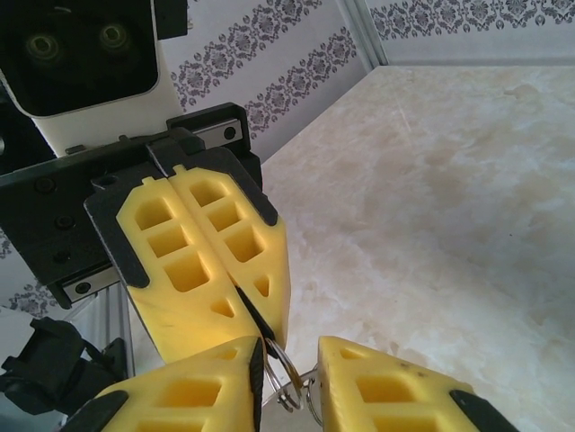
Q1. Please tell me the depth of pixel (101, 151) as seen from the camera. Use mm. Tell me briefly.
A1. Seen from the camera, pixel (101, 151) lies at a depth of 126 millimetres.

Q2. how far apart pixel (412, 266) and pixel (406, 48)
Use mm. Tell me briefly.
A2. The 3D distance between pixel (412, 266) and pixel (406, 48) comes to 550 millimetres.

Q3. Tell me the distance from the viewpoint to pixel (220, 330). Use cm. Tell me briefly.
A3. Pixel (220, 330) lies at roughly 9.3 centimetres from the camera.

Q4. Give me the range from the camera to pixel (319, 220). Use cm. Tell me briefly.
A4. From where the picture was taken, pixel (319, 220) is about 51.1 centimetres away.

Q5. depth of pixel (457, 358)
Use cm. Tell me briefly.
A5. The distance from the camera to pixel (457, 358) is 28.8 centimetres.

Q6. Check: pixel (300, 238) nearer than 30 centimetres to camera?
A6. Nope.

